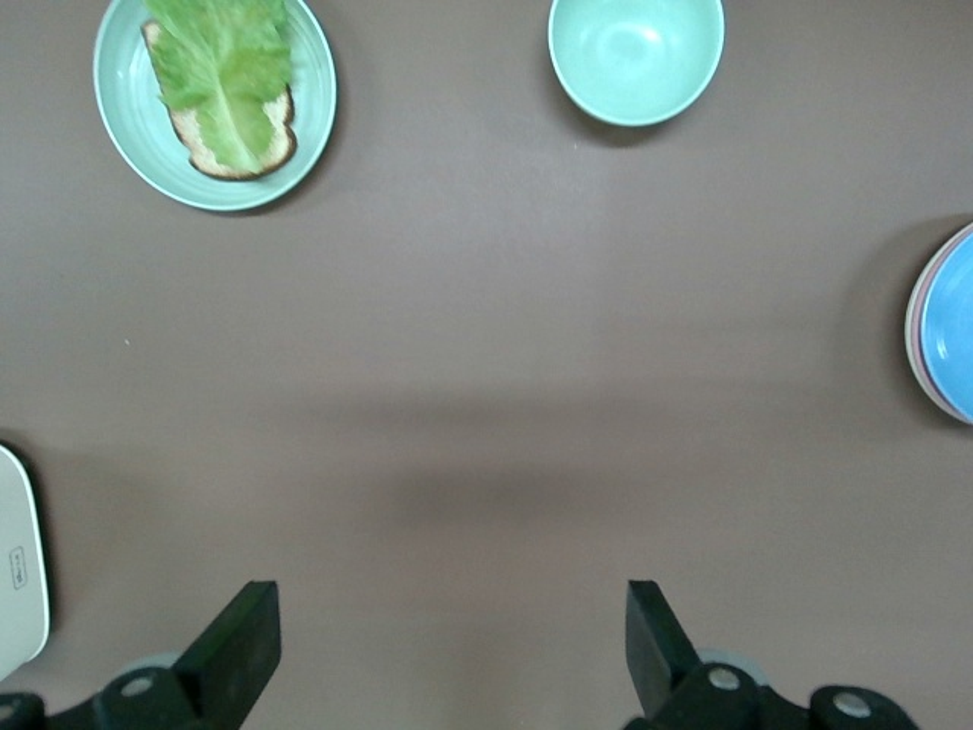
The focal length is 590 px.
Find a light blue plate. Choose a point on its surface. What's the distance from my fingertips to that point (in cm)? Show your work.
Where the fingertips would meet: at (454, 594), depth: about 16.4 cm
Light blue plate: at (633, 60), depth: about 49.1 cm
Ahead = object depth - fingertip depth = 49.1 - 16.4 = 32.7 cm
Right of the fingertips: about 12.9 cm
Down from the fingertips: about -32.3 cm
Distance = sqrt(ahead^2 + right^2 + down^2) = sqrt(32.7^2 + 12.9^2 + (-32.3)^2) = 47.7 cm
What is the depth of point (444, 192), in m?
0.519
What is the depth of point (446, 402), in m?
0.549
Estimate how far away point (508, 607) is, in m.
0.584
